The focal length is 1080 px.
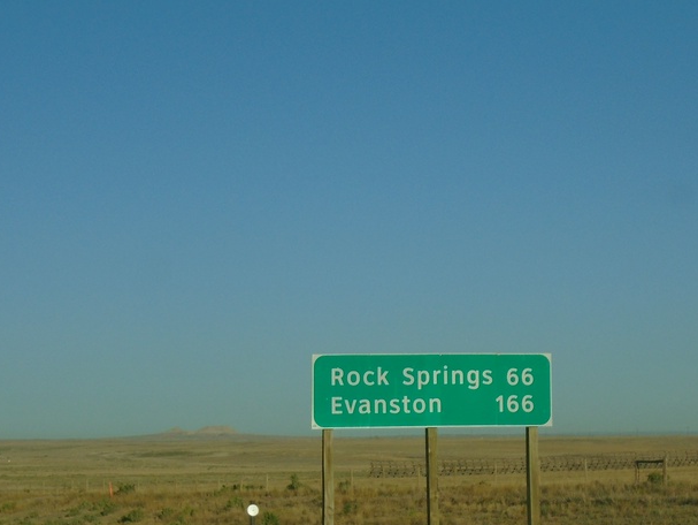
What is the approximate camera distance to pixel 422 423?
16.9m

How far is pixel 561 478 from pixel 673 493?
944 inches

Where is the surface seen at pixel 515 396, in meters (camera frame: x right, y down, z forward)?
(2.66, 2.14, 17.05)

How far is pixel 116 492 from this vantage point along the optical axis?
198 ft

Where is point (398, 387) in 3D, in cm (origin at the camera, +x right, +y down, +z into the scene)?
(79, 198, 1709)

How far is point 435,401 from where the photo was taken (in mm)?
17033

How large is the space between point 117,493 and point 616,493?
28.7 metres

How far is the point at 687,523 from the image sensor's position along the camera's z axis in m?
30.8

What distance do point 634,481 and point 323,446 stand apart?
34451 mm

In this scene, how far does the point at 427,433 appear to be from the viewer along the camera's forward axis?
18.3m

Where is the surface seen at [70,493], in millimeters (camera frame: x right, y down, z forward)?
(-15455, 12884, 61093)

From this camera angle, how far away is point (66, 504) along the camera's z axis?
5298 centimetres

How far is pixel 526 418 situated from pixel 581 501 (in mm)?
23453

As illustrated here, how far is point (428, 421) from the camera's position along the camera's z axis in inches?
664

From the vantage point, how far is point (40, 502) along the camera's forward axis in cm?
5412

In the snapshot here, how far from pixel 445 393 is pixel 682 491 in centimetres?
2594

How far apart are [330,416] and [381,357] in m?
1.22

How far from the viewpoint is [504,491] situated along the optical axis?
4477 cm
